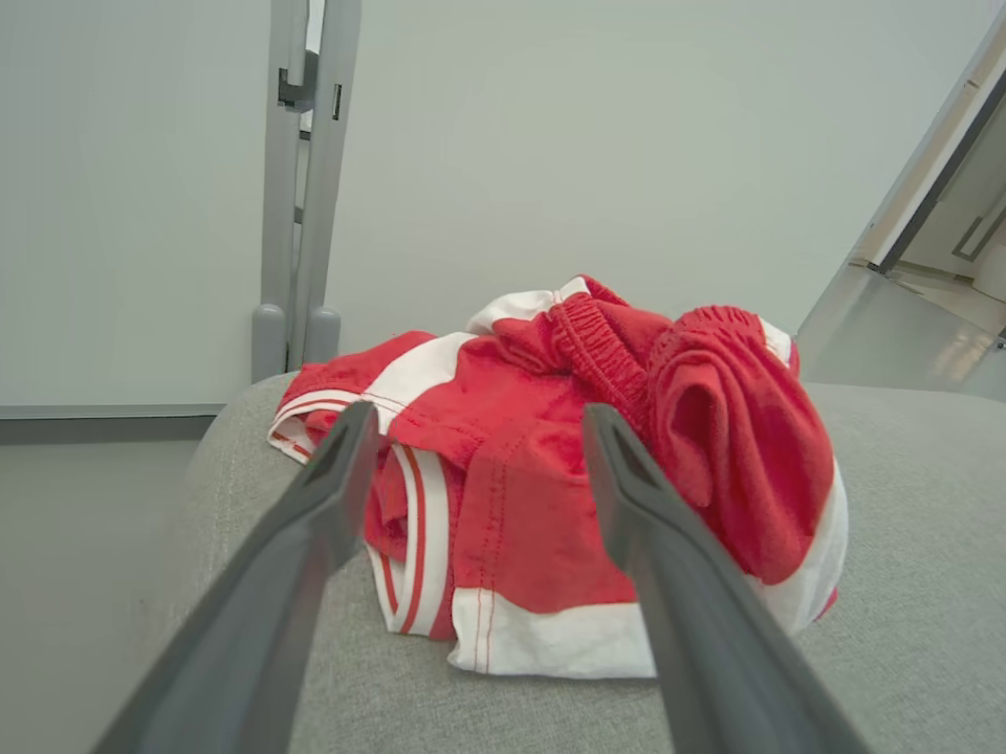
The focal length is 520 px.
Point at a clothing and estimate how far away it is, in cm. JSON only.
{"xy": [497, 577], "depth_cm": 20.1}
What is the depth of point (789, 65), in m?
0.675
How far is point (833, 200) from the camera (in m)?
0.845
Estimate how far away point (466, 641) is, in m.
0.196
